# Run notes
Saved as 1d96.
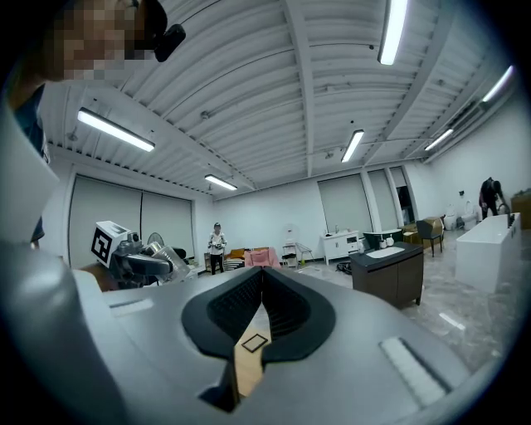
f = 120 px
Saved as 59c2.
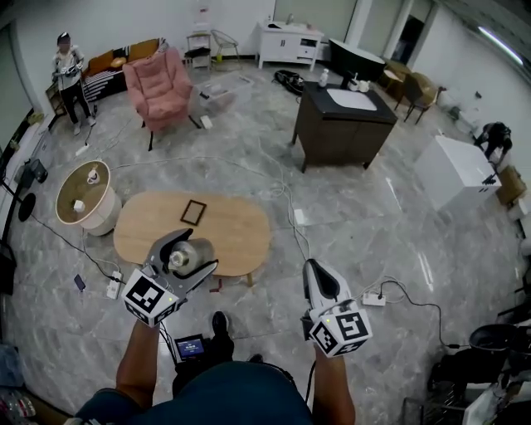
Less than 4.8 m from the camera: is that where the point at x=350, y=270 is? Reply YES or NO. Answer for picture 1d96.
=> YES
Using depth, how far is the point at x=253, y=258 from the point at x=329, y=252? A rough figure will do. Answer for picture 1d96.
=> 2.2 m
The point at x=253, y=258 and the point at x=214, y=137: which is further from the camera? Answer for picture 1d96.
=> the point at x=253, y=258
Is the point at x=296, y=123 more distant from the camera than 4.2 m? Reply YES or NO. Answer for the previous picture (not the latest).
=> NO
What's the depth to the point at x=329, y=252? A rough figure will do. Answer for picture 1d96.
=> 3.2 m
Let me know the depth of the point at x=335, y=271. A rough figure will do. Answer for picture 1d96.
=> 2.6 m
